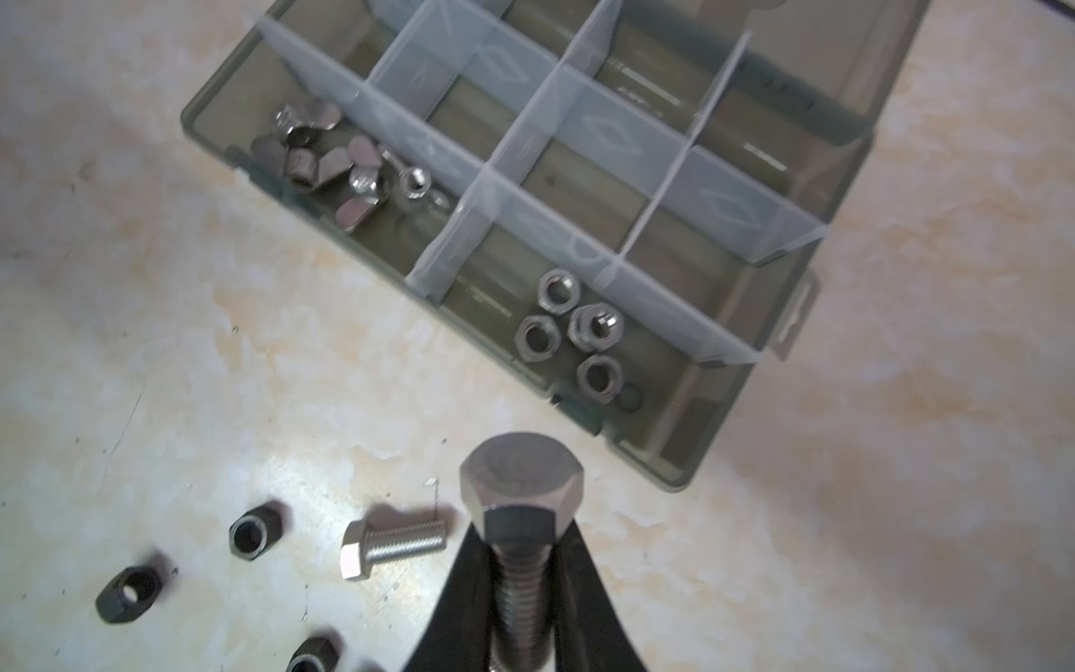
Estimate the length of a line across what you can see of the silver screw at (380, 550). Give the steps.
Physical span ≈ 4.8 cm
Edges: (341, 550), (442, 550)
Span in pixels = 442 - 341 = 101 px
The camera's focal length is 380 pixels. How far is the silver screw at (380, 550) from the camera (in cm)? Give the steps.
Depth = focal length · physical span / span in pixels = 380 · 4.8 / 101 = 18.1 cm
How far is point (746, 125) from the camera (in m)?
0.225
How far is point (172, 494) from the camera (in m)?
0.210
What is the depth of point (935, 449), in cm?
21.0
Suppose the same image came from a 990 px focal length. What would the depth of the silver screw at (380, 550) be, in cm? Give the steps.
Depth = focal length · physical span / span in pixels = 990 · 4.8 / 101 = 47.0 cm
